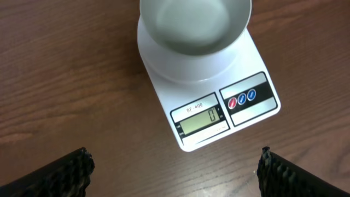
Query: tcp to the scale at pixel (219,109) along the approach axis, how far
A rough figure will do. Don't use digits.
Result: fourteen centimetres
Query: How far across, left or right, is the scale at pixel (219,109) from the jaws? A rough figure will do. Don't use digits.
Result: right: six centimetres
